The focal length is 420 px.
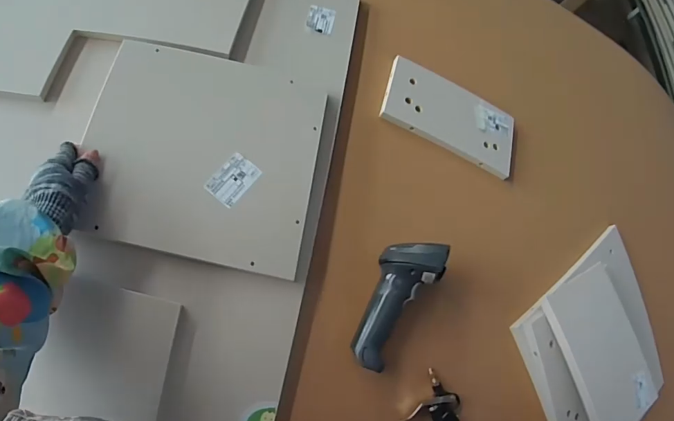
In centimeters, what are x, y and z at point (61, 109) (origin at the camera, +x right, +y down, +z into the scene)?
(-34.6, -14.2, 45.1)

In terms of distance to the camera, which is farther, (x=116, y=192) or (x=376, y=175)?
(x=376, y=175)

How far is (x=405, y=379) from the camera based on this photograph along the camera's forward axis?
51.1 centimetres

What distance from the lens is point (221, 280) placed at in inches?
17.69

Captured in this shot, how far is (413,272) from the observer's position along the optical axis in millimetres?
495

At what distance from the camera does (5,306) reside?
0.252 m

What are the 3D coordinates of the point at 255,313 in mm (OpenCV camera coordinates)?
(-89, 114, 452)

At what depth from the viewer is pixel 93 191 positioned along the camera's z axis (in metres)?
0.405

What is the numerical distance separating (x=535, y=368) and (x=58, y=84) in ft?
2.579

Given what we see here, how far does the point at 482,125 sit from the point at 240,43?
0.386m

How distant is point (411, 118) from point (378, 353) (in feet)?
1.094

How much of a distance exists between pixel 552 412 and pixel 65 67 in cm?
87.0

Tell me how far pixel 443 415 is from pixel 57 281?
19.13 inches

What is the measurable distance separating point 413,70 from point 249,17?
25.8 cm

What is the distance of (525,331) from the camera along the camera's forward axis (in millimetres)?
563

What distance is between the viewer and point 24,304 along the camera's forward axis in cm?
27.4

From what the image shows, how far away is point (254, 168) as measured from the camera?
485mm

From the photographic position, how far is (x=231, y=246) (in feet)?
1.499

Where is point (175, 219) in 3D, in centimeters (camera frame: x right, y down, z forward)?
(-17.8, 0.8, 44.3)
